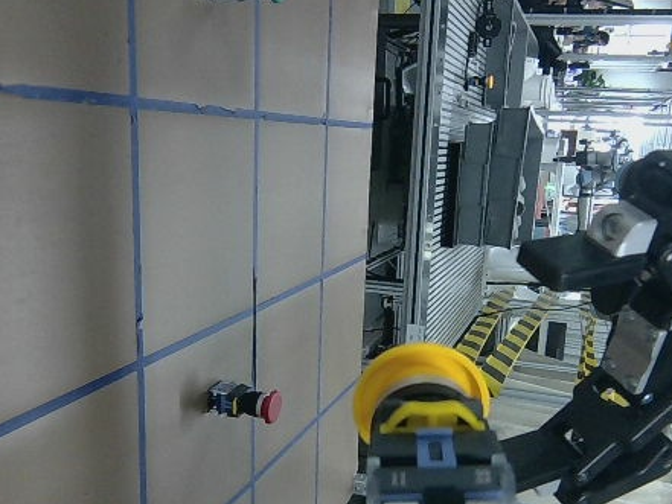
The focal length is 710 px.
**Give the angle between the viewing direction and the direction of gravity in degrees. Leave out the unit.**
71

